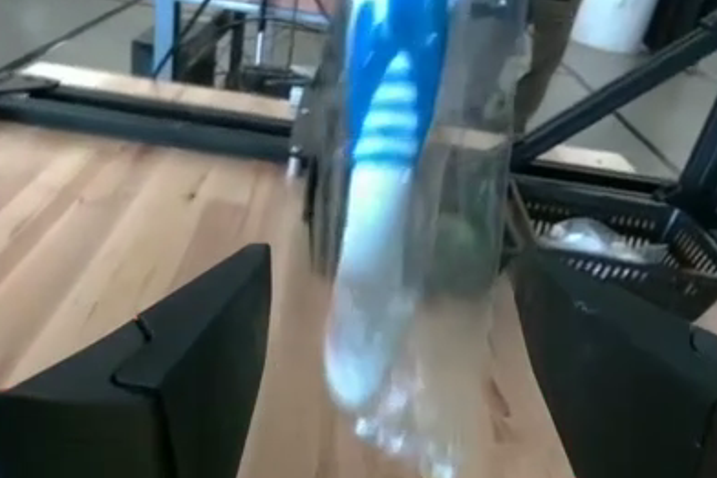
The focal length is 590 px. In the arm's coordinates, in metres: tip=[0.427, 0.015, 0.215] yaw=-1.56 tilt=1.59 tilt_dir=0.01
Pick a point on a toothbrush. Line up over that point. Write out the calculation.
Toothbrush: at (397, 30)
Spot straight below the gripper: (396, 283)
Offset right in the picture ≈ -0.009 m
Offset up in the picture ≈ -0.008 m (measured parallel to the ground, though from here the point appears above the landing spot)
Picture right, in the arm's axes = (cos(yaw), sin(yaw)) = (cos(-1.56), sin(-1.56)) = (0.011, -1.000)
Picture up, in the arm's axes = (-sin(yaw), cos(yaw)) = (1.000, 0.011)
Move = offset right × picture right + offset up × picture up = -0.009 × (0.011, -1.000) + (-0.008) × (1.000, 0.011) = (-0.008, 0.009) m
Target = tip + move = (0.427, 0.015) + (-0.008, 0.009) = (0.419, 0.024) m
Distance to move = √((-0.008)² + 0.009²) = 0.012 m
Lined up to begin with (within 0.02 m)? 0.012 < 0.02, so yes
